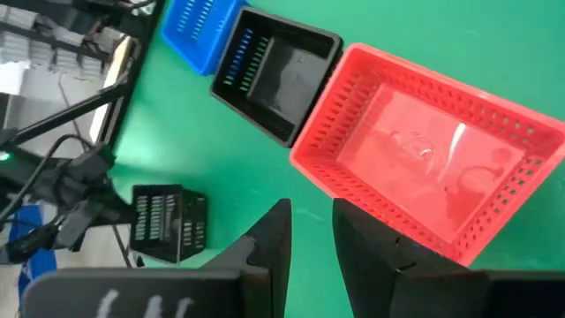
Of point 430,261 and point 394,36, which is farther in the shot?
point 394,36

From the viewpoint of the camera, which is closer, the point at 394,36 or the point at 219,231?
the point at 394,36

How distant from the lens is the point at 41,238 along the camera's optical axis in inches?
28.74

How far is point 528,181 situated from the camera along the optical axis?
0.158 m

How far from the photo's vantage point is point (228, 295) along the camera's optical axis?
36mm

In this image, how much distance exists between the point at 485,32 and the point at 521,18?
0.023 metres

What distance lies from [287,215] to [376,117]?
213 millimetres

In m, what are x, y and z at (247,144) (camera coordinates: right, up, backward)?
(-0.049, 0.022, -0.398)

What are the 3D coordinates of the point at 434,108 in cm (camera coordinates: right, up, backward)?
(12.8, 4.4, -24.0)

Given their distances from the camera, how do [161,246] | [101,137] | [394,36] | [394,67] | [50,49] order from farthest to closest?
1. [50,49]
2. [101,137]
3. [161,246]
4. [394,36]
5. [394,67]

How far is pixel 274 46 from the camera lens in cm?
36.7

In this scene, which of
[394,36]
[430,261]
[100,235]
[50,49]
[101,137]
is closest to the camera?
[430,261]

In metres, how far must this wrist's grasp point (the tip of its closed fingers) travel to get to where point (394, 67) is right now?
0.152

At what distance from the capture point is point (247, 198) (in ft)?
1.279

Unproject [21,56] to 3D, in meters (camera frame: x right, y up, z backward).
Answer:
(-1.808, 0.722, -1.966)

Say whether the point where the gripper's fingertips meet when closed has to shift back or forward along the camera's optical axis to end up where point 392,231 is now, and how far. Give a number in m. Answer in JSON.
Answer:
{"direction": "back", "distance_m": 0.033}

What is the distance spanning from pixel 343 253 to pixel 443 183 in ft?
0.589

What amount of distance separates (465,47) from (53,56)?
2770 mm

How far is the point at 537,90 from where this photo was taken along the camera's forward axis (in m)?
0.207

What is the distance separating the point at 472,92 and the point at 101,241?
347.9cm

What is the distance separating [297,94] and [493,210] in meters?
0.227

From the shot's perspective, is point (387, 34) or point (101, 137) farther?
point (101, 137)

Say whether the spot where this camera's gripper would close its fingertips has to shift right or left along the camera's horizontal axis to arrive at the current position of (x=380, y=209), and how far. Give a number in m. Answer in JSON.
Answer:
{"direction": "right", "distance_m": 0.070}

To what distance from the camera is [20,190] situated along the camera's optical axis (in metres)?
0.379

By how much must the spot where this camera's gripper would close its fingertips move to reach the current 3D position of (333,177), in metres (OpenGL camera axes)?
(0.034, 0.003, -0.144)

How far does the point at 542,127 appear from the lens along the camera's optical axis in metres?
0.154

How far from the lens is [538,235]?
200 millimetres
